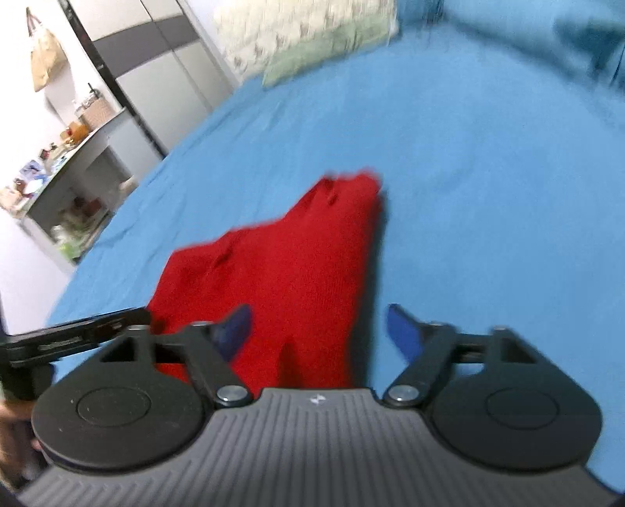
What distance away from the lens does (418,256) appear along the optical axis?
0.565ft

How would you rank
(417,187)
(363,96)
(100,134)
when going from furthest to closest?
(100,134)
(363,96)
(417,187)

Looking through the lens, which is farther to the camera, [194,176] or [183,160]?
[183,160]

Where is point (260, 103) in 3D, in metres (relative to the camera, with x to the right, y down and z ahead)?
(-0.187, -0.501, 0.877)

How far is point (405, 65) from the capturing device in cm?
56.3

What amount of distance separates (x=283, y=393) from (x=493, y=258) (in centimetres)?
14.1

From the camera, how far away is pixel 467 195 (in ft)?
0.63

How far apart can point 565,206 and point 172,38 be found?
6.222ft

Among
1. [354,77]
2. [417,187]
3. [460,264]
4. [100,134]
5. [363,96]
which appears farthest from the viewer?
[100,134]

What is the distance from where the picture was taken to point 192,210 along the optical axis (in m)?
0.41

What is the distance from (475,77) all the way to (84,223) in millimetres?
1721

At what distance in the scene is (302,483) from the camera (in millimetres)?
39

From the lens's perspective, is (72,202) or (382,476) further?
(72,202)

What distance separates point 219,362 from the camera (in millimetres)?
72

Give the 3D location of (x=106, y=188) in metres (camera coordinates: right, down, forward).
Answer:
(-1.090, -0.335, 1.207)

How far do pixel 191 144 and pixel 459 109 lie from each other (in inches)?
32.22

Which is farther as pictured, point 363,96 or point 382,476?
point 363,96

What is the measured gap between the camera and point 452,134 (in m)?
0.26

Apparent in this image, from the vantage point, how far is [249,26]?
3.976ft

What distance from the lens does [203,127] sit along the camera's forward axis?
3.169 ft

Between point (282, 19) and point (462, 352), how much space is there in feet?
5.40

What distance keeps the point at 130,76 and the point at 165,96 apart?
0.25 meters

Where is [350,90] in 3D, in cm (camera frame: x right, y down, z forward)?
(7.2, -34.1, 54.7)
